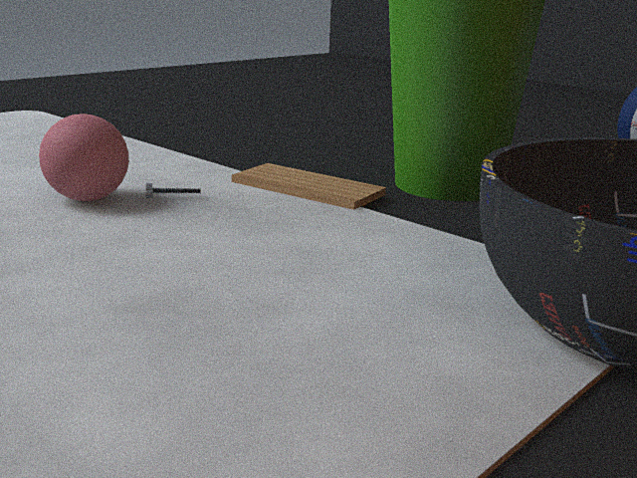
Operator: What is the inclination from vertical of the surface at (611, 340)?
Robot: Around 33 deg.
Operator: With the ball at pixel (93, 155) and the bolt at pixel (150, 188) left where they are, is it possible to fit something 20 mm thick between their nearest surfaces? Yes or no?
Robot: No.
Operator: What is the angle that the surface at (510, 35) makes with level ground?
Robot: Around 84 deg.
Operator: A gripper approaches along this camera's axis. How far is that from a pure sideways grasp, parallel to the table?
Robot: Around 20 deg.
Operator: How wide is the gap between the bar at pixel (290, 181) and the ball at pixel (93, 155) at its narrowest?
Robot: Around 56 mm.
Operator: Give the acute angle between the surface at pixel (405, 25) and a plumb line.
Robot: Around 6 deg.
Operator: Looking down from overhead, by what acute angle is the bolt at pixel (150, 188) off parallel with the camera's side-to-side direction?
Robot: Around 5 deg.
